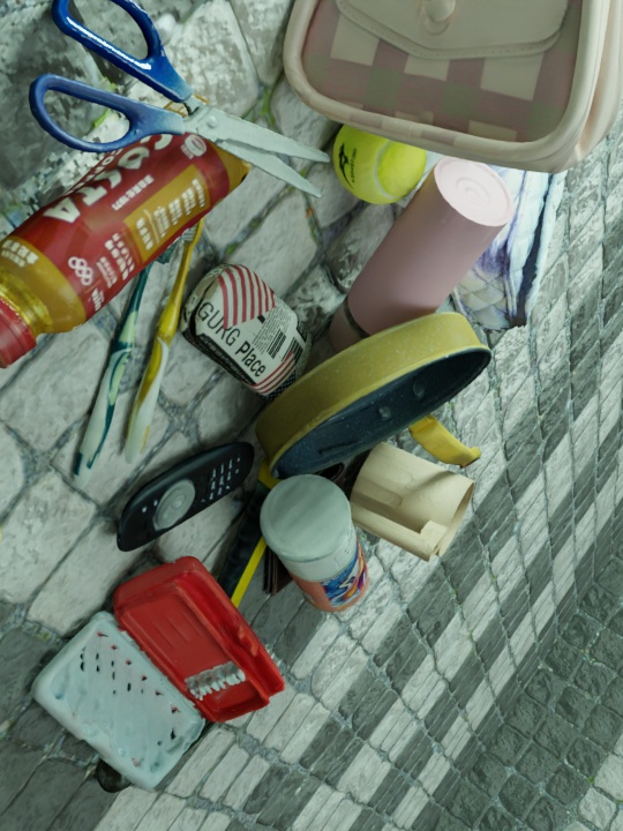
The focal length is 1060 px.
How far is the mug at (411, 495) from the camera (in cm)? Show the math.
Edges: (355, 479), (460, 525)
Actual span parallel to the image plane ≈ 11.3 cm
Span in pixels = √((460 - 355)² + (525 - 479)²) = 115 px
Distance from the camera = focal length · actual span / span in pixels = 1060 · 11.3 / 115 = 104.2 cm
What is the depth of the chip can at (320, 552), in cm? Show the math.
Edges: (293, 476), (333, 612)
Actual span parallel to the image plane ≈ 12.3 cm
Span in pixels = √((333 - 293)² + (612 - 476)²) = 142 px
Distance from the camera = focal length · actual span / span in pixels = 1060 · 12.3 / 142 = 91.8 cm
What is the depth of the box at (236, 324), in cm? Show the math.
Edges: (195, 286), (301, 373)
Actual span parallel to the image plane ≈ 9.6 cm
Span in pixels = √((301 - 195)² + (373 - 286)²) = 137 px
Distance from the camera = focal length · actual span / span in pixels = 1060 · 9.6 / 137 = 74.3 cm
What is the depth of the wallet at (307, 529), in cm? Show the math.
Edges: (312, 474), (312, 583)
Actual span parallel to the image plane ≈ 10.5 cm
Span in pixels = 583 - 474 = 109 px
Distance from the camera = focal length · actual span / span in pixels = 1060 · 10.5 / 109 = 102.1 cm
